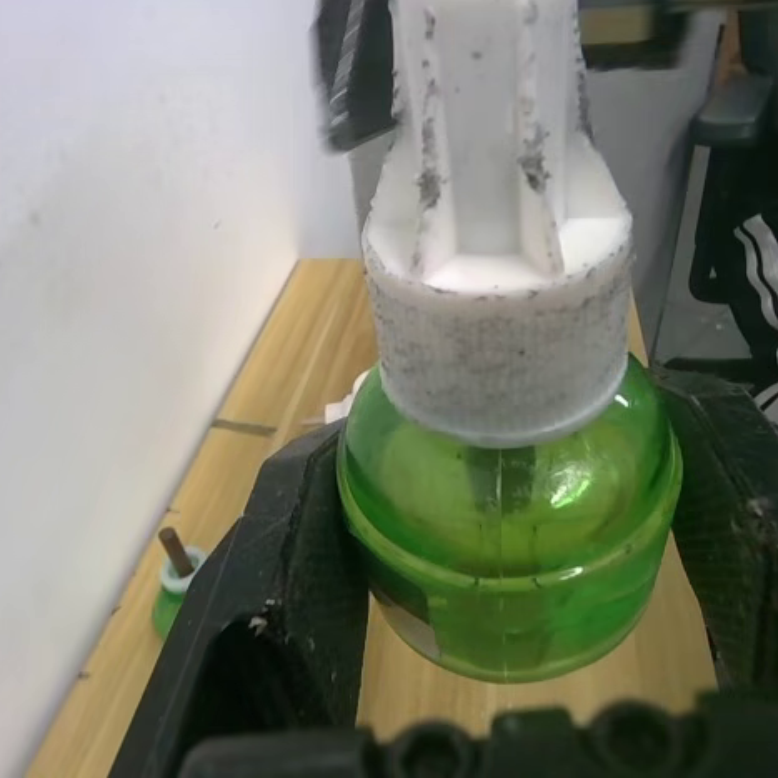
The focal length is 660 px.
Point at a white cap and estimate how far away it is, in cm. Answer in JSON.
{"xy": [498, 232], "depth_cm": 5.9}
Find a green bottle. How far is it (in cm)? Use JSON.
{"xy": [512, 560], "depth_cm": 6.8}
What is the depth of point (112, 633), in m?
0.30
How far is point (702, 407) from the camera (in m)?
0.08
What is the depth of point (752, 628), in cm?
6.5
